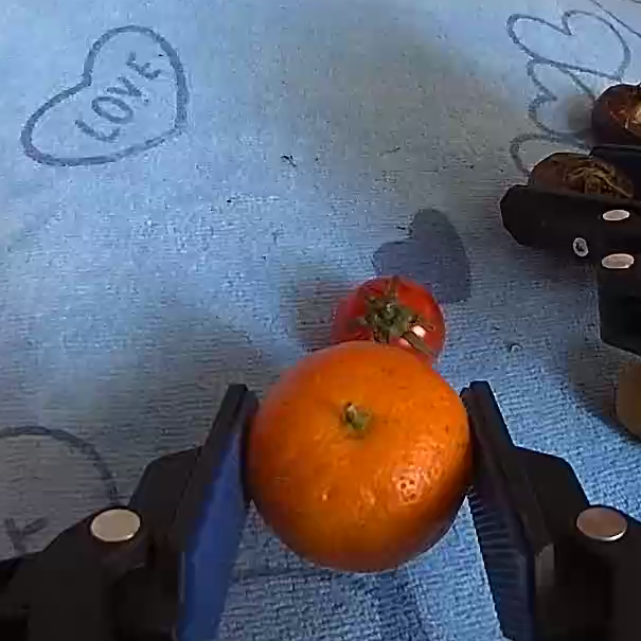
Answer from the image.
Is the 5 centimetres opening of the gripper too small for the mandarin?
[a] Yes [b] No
[b]

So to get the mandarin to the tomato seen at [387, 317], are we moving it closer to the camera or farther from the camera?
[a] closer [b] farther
[b]

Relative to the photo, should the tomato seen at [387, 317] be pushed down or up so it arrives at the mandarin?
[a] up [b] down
[b]

